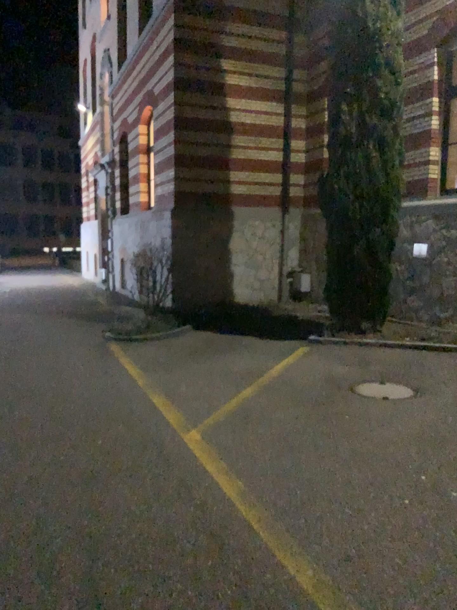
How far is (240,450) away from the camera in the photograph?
3.82m

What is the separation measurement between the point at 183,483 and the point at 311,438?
120 centimetres

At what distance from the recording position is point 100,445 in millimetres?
4012

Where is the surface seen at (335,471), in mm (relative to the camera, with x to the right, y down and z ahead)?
(725, 1163, 3432)

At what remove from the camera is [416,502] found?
3.01 meters

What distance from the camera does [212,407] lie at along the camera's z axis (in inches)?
189

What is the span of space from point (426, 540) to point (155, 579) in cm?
138

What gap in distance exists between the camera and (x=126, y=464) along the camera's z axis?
144 inches

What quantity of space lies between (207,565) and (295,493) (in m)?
0.85

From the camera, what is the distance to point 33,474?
353cm

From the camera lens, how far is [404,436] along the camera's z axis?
403 centimetres

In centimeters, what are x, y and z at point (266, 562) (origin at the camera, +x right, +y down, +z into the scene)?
(19, 128, 249)

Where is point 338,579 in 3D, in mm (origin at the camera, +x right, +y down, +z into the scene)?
(507, 1288, 2348)

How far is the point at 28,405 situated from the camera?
4.91 metres

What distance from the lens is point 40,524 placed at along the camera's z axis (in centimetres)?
290
